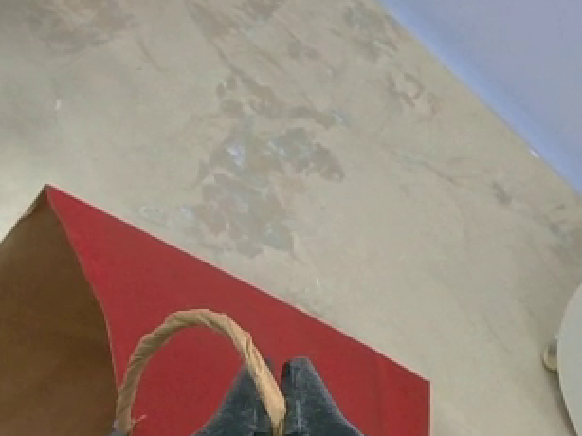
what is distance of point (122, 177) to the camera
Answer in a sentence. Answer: In camera coordinates, point (122, 177) has a depth of 21.6 in.
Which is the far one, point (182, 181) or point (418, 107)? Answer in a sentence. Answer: Between point (182, 181) and point (418, 107), the greater distance from the camera belongs to point (418, 107).
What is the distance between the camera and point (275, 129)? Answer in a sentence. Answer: In camera coordinates, point (275, 129) has a depth of 24.2 in.
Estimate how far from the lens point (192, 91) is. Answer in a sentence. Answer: The range from the camera to point (192, 91) is 23.9 in.
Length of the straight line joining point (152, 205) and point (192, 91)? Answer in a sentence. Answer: Between point (152, 205) and point (192, 91), the distance is 4.5 in.
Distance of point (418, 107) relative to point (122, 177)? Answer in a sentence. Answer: Measured point to point, point (122, 177) and point (418, 107) are 10.9 in apart.
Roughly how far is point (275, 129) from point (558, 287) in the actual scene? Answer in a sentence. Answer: In the real scene, point (275, 129) and point (558, 287) are separated by 10.6 in, point to point.
